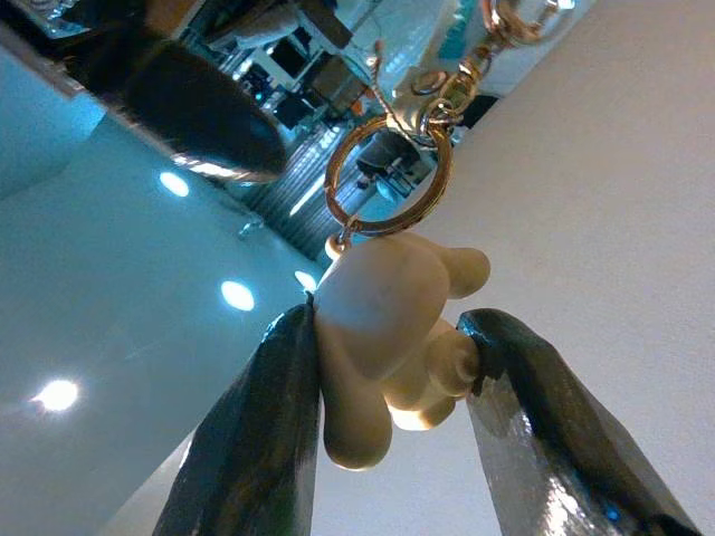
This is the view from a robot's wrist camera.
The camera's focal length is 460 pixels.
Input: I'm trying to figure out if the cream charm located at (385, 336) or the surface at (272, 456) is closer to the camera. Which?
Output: The surface at (272, 456)
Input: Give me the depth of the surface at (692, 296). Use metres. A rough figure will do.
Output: 0.35 m
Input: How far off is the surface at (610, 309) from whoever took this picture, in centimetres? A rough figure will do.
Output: 40 cm
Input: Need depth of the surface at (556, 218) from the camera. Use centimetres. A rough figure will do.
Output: 50 cm
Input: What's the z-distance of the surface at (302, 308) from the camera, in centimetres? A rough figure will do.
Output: 9 cm
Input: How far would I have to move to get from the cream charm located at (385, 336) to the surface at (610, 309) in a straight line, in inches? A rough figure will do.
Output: 15 in
